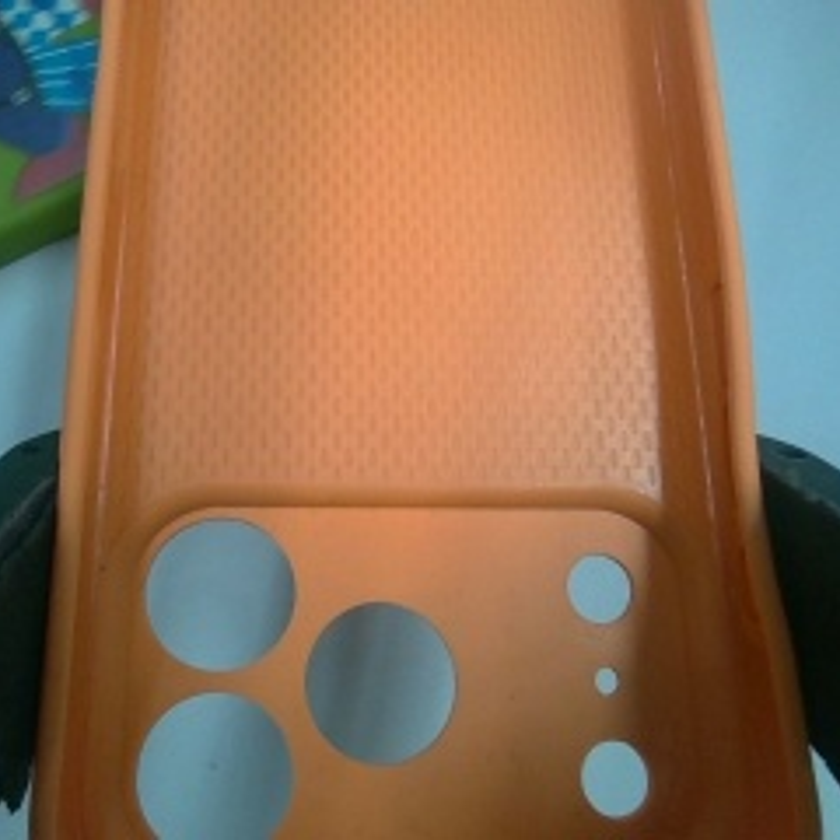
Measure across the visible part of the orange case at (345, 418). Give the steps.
Real size ≈ 7.0 cm
Endpoints: (68, 418), (750, 418)
Apparent size = 750 − 68 = 682 px
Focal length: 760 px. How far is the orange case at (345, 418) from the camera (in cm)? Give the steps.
Depth = focal length × real size / apparent size = 760 × 7.0 / 682 = 7.8 cm
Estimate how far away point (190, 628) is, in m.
0.15
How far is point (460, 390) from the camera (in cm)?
8.4
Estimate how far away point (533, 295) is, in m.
0.09
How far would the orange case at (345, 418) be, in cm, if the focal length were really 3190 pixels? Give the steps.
Depth = focal length × real size / apparent size = 3190 × 7.0 / 682 = 32.7 cm
